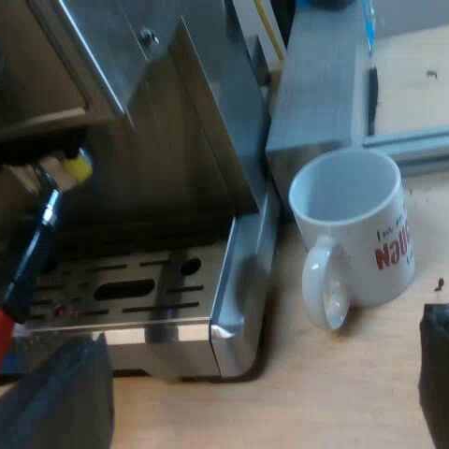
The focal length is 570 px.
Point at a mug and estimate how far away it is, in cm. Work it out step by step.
Pixel: (347, 195)
Opposite edges: (340, 149), (363, 306)
Size in pixels = sqrt((363 - 340)**2 + (306 - 149)**2) = 159 px
Actual size ~ 12.2 cm
Distance from the camera = focal length * actual size / size in pixels = 570 * 12.2 / 159 = 43.7 cm
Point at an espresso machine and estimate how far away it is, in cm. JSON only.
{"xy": [116, 111], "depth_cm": 30.0}
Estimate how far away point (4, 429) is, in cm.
7.3
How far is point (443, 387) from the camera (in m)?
0.101
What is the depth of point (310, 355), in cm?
43.6
